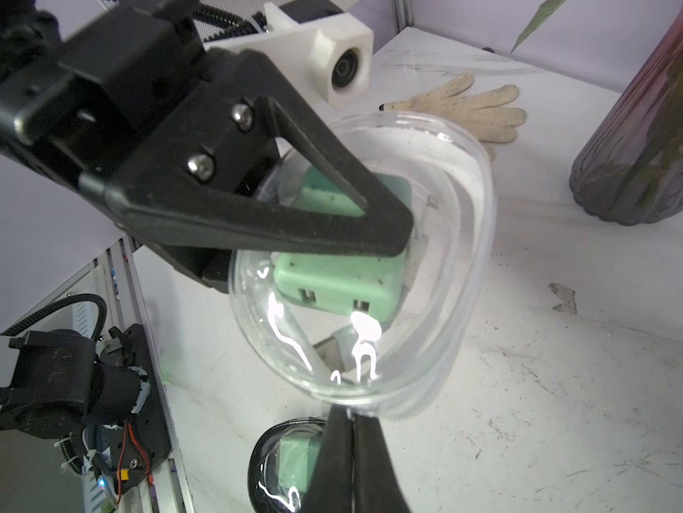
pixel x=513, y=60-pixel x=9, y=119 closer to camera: Pixel x=9, y=119.
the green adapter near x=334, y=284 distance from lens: 8.7 cm.
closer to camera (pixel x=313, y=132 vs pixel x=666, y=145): Pixel x=313, y=132.
